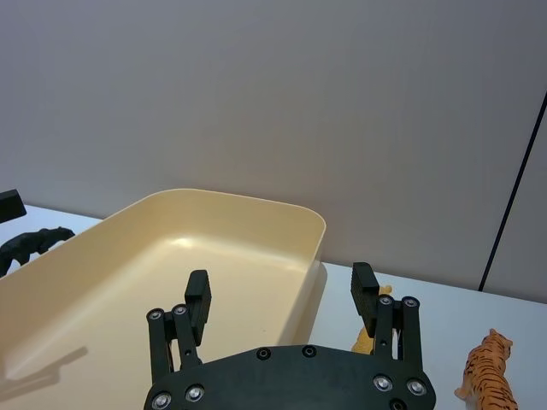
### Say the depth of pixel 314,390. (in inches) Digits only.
3.9

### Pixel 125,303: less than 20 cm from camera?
Nope

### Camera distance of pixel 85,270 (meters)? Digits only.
0.367

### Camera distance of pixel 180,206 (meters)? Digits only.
0.471

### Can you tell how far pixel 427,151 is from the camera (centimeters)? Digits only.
35.3

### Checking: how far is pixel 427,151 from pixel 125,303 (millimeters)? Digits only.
370

